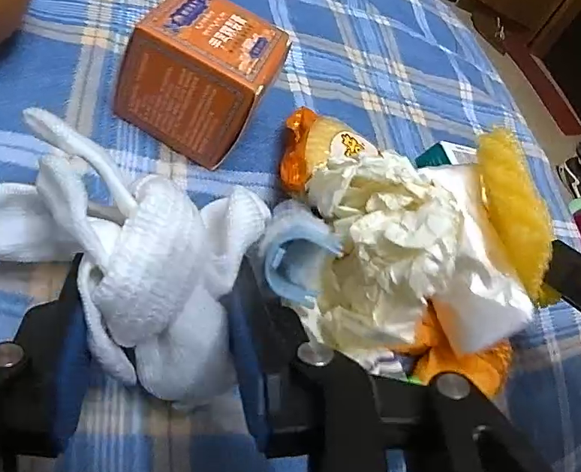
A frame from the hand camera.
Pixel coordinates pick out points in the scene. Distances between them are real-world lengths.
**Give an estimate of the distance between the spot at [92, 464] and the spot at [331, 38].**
25.2 centimeters.

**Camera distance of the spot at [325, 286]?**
13.6 centimeters.

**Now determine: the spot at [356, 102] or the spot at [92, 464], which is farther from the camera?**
The spot at [356, 102].

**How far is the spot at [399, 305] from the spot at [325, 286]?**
2.3 centimeters.

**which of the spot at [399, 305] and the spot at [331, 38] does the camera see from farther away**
The spot at [331, 38].

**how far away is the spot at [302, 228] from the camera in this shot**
11.7 centimeters.

